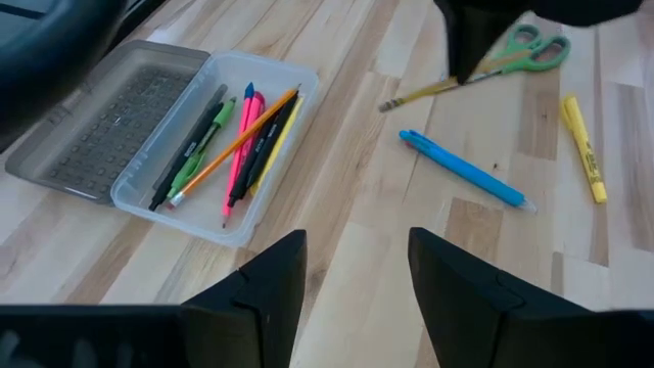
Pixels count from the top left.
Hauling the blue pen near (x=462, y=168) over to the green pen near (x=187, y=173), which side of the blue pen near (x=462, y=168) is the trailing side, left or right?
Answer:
Right
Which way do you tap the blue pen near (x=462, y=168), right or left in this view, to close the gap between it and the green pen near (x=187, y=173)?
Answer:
Left
